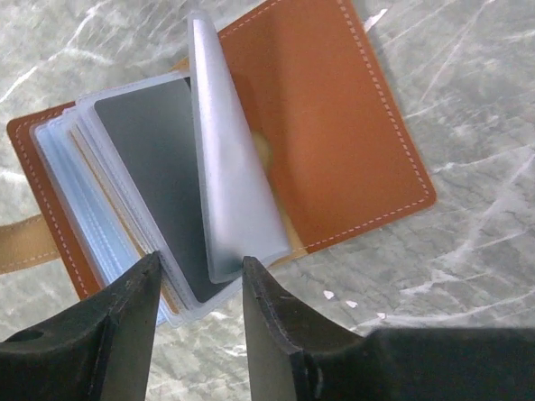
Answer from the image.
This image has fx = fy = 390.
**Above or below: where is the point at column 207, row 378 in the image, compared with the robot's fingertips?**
Below

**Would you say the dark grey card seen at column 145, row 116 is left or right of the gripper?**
Left

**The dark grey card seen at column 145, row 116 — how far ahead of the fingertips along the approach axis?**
4.6 centimetres

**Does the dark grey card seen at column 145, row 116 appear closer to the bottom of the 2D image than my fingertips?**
No

